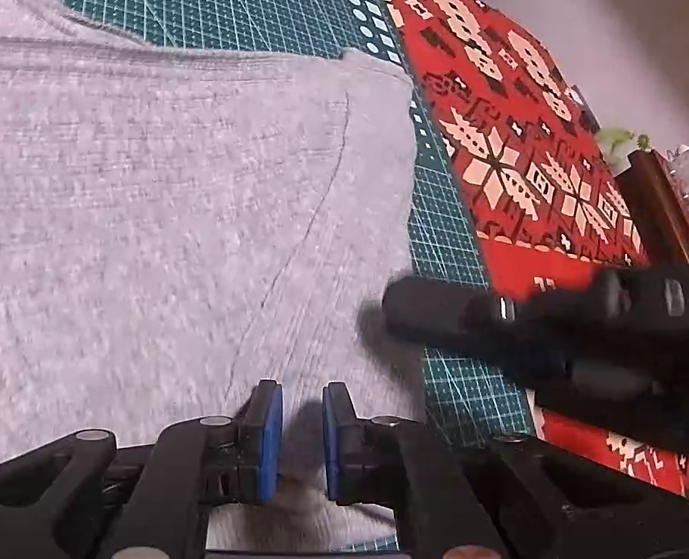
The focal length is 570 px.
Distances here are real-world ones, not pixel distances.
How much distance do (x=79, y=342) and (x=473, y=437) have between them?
171mm

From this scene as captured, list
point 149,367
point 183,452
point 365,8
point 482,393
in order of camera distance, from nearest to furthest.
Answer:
1. point 183,452
2. point 149,367
3. point 482,393
4. point 365,8

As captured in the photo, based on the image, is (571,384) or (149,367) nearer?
(149,367)

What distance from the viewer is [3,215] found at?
128 mm

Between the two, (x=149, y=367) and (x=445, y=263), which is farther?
(x=445, y=263)

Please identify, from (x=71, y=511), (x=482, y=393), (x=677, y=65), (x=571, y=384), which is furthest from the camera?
(x=677, y=65)

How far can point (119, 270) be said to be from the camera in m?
0.146

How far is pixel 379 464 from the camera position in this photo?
0.102 metres

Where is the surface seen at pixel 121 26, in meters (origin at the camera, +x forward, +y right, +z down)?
(0.212, -0.095, -0.110)

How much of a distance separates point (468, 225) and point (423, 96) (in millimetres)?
98

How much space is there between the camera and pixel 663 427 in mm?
152

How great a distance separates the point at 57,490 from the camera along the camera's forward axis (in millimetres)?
70

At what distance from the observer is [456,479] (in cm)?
8.2

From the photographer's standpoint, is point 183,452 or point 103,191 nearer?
point 183,452

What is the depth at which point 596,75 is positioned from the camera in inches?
49.02

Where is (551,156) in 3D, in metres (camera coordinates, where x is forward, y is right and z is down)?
(0.457, 0.180, -0.105)

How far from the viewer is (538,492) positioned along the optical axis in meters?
0.076

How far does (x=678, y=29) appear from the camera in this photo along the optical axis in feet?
3.458

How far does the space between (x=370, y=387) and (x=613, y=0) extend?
1.415 meters

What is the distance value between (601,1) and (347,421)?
1479 mm

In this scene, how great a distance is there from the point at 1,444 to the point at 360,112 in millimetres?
192

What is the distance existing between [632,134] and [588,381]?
3.837ft

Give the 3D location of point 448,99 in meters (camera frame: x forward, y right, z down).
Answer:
(0.373, 0.073, -0.124)
